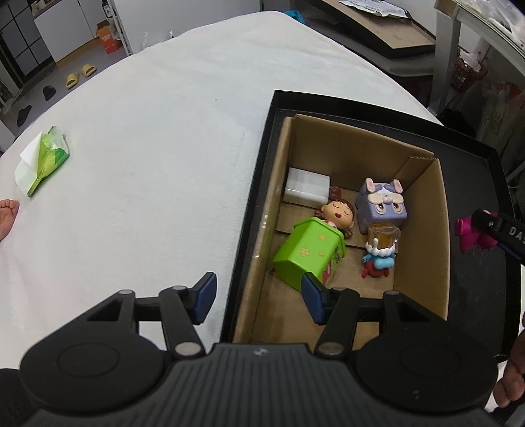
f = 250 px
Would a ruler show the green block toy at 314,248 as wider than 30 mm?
yep
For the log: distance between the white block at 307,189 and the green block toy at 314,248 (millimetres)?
75 mm
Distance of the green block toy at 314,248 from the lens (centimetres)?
19.9 cm
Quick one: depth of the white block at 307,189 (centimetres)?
24.9 cm
